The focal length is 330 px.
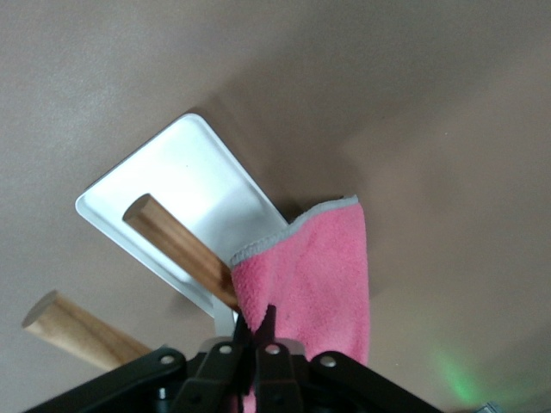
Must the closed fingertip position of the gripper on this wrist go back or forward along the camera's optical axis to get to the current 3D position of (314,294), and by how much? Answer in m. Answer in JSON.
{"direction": "forward", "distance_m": 0.053}

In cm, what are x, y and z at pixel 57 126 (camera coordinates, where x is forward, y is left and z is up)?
(20.1, 13.5, 5.1)

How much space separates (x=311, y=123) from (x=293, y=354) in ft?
0.531

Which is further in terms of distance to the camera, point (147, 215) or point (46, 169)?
point (46, 169)

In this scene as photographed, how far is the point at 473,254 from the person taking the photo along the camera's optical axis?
0.340 meters

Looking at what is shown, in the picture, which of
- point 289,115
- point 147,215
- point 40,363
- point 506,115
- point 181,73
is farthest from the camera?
point 40,363

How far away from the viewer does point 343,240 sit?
0.788 feet

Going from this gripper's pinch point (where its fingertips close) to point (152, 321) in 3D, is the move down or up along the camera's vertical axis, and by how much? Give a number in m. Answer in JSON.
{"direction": "down", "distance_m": 0.037}

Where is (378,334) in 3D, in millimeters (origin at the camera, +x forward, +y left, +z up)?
(375, -113, -140)

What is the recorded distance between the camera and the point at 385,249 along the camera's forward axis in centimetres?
31.1

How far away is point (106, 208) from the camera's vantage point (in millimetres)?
231

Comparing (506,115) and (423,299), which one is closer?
(506,115)

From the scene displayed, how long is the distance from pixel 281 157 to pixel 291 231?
7.4 centimetres

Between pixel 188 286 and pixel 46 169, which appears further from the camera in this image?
pixel 188 286

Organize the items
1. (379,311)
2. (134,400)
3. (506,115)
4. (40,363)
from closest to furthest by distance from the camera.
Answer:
(134,400) < (506,115) < (40,363) < (379,311)

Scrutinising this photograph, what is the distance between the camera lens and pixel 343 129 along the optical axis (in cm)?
24.1

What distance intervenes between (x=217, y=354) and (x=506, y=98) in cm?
27.9

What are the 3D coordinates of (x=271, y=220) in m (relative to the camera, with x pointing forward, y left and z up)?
(0.263, 0.005, -0.008)

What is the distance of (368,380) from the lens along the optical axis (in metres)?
0.101

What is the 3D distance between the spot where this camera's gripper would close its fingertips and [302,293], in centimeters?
5.4

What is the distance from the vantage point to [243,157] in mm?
236

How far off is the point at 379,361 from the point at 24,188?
0.398m

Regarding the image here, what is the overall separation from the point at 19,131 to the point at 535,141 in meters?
0.385

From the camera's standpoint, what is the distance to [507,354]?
18.17 inches

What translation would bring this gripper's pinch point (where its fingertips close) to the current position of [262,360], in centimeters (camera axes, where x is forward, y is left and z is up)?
(-5.1, -0.5, 1.1)

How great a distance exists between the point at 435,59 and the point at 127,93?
0.204 meters

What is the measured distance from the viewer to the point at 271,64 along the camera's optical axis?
0.687 ft
